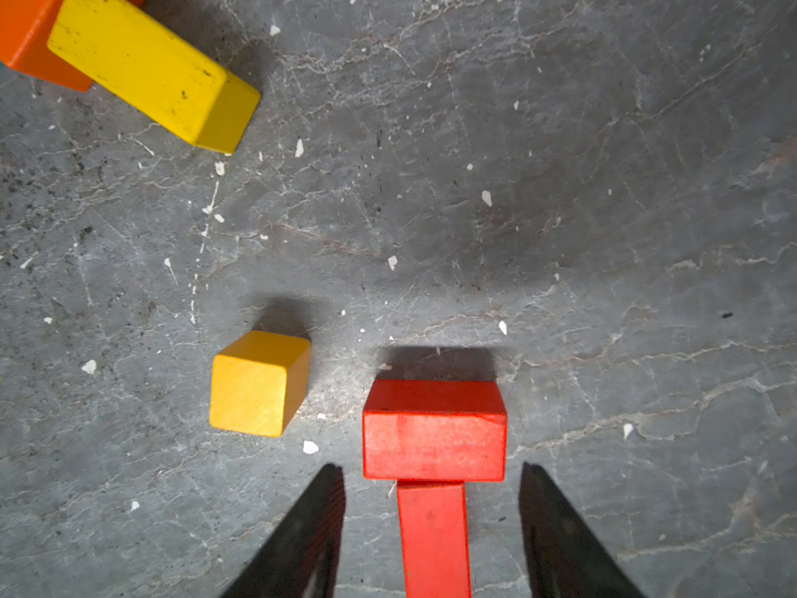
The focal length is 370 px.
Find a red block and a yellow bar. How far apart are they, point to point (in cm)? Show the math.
Red block: pixel (432, 424), depth: about 15.1 cm
Yellow bar: pixel (116, 45), depth: about 12.7 cm
Gap across the image: about 17.2 cm
Depth gap = 15.1 - 12.7 = 2.4 cm
Distance = sqrt(gap across the image^2 + depth gap^2) = sqrt(17.2^2 + 2.4^2) = 17.4 cm
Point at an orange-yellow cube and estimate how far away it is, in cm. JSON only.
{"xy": [258, 392], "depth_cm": 14.7}
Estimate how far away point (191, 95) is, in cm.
13.0
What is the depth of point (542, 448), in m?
0.183
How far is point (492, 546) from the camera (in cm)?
19.3
